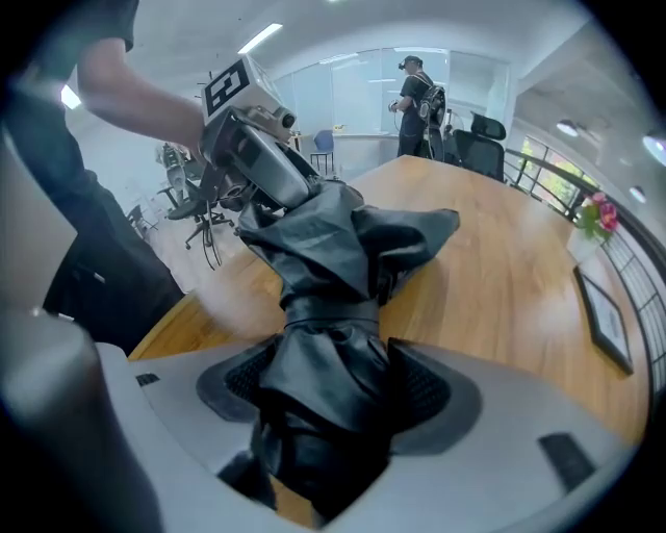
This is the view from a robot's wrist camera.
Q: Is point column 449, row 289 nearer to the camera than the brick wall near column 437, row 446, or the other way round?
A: I can't see the brick wall here.
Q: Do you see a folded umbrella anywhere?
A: yes
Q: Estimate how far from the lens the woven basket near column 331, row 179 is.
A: No woven basket in view, so I can't say.
